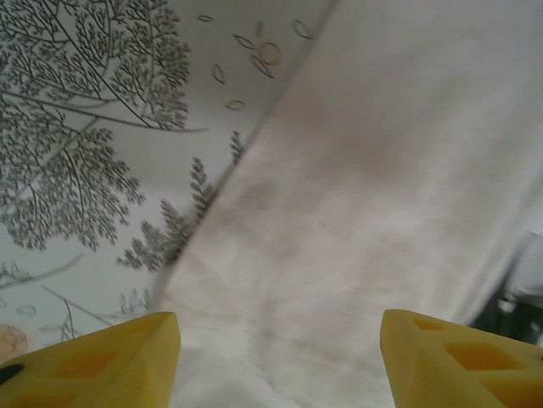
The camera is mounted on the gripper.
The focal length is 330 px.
Laying a cloth over one half of the frame, right or left, which half leaves the part of the cream cloth at 382,193 uncovered?

left

To fix the centring error on the cream cloth at 382,193, should the camera be rotated right or left?

right

